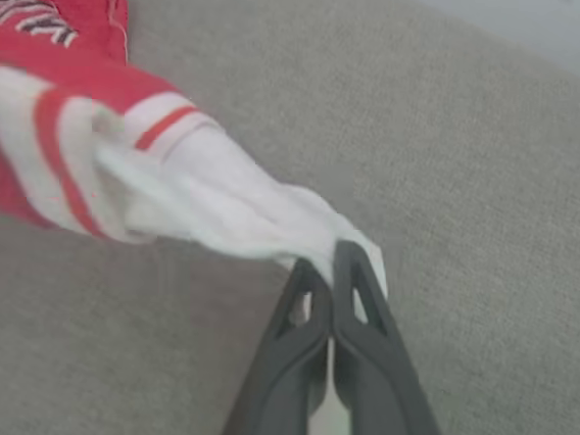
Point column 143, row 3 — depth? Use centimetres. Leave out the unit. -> 25.9
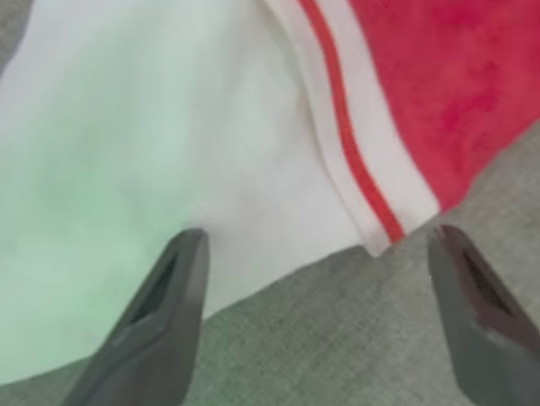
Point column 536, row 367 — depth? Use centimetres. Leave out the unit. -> 7.1
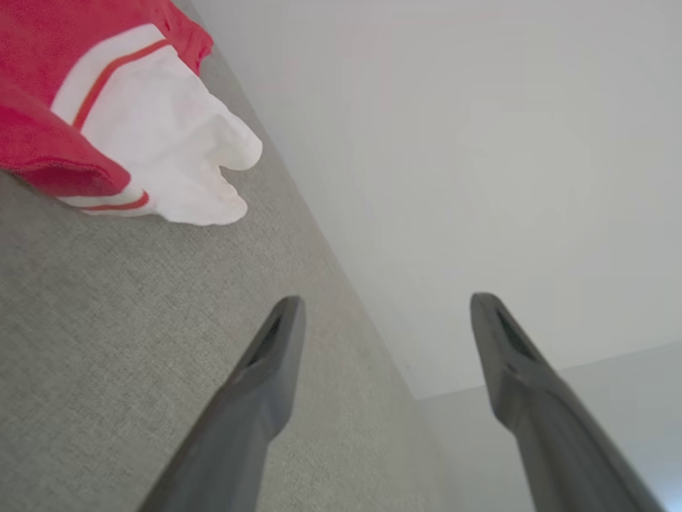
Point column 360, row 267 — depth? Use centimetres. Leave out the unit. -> 71.2
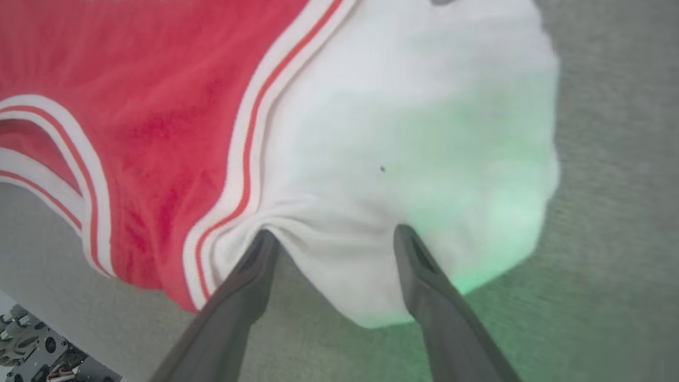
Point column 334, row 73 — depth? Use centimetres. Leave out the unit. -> 11.8
